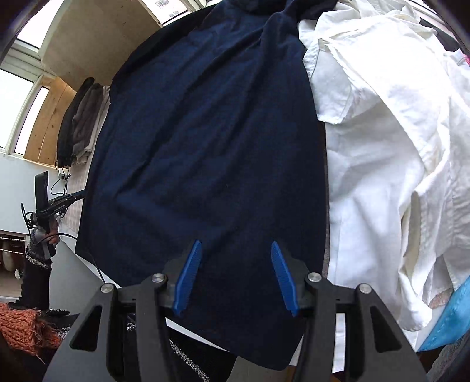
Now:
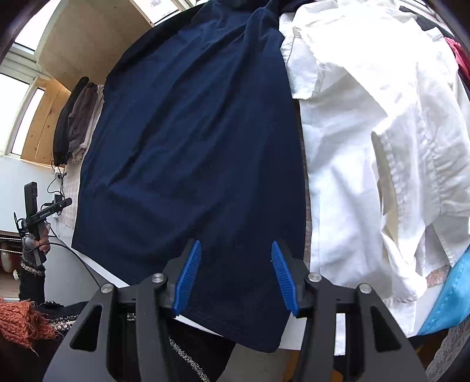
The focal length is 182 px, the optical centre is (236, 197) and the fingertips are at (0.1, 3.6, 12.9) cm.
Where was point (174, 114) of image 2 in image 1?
[187, 122]
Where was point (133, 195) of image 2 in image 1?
[143, 207]
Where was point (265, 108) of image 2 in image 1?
[287, 124]
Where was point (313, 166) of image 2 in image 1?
[336, 195]
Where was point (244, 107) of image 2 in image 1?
[263, 122]
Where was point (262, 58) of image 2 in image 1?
[282, 69]
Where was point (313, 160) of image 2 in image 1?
[336, 189]
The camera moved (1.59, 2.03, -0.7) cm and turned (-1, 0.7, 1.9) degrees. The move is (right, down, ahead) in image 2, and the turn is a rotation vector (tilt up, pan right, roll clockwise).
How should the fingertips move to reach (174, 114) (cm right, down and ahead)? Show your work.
Match in image 1: (187, 122)
Lens distortion: too large to triangulate
Estimated depth ≈ 22.0 cm
Right of the camera ≈ -8.4 cm
Down from the camera ≈ -11.3 cm
From the fingertips = (right, down, depth) − fingertips = (-8.4, -11.3, 22.0) − (0.1, 3.6, 12.9) = (-8.5, -14.9, 9.1) cm
Between the fingers? no
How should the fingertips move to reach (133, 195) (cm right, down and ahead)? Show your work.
Match in image 1: (143, 207)
Lens distortion: too large to triangulate
Estimated depth ≈ 22.0 cm
Right of the camera ≈ -14.0 cm
Down from the camera ≈ -0.3 cm
From the fingertips = (right, down, depth) − fingertips = (-14.0, -0.3, 22.0) − (0.1, 3.6, 12.9) = (-14.1, -3.9, 9.1) cm
Between the fingers? no
